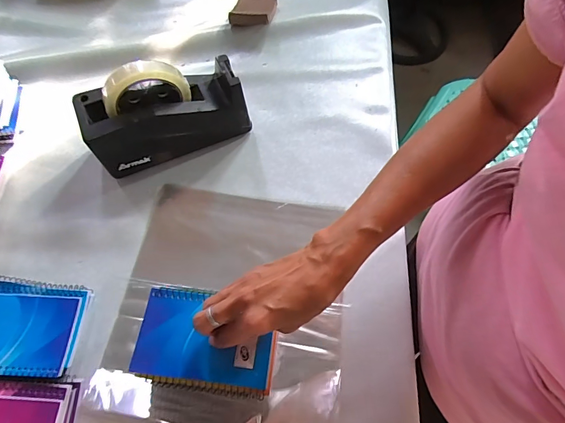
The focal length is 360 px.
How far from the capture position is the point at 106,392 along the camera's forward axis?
1.227 ft

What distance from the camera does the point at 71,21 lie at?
61.6cm

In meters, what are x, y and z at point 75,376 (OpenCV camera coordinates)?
(-0.223, 0.178, 0.391)

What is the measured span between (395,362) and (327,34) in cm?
50.6

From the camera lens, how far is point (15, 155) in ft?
1.64

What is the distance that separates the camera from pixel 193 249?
0.46 m

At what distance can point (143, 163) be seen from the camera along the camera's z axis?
482 millimetres

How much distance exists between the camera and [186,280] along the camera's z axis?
1.428ft

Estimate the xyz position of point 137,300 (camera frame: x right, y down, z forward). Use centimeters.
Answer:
(-17.0, 10.4, 42.5)

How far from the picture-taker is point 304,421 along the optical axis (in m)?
0.38

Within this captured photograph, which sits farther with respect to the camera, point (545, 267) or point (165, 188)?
point (165, 188)

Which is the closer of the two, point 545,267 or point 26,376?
point 545,267

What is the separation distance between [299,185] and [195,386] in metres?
0.27

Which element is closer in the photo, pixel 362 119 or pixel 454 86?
pixel 362 119

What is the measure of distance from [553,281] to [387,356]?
22.6 cm

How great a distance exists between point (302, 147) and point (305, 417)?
340 millimetres

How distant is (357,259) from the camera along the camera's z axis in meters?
0.30

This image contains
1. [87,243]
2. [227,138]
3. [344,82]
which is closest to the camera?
[87,243]

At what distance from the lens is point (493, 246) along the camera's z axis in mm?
317

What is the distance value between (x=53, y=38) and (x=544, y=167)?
2.217 ft

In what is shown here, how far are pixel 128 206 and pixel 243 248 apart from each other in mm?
164

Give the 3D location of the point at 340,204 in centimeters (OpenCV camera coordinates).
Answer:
(7.8, -0.9, 48.5)

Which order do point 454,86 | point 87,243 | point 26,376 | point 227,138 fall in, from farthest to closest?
point 454,86
point 227,138
point 87,243
point 26,376
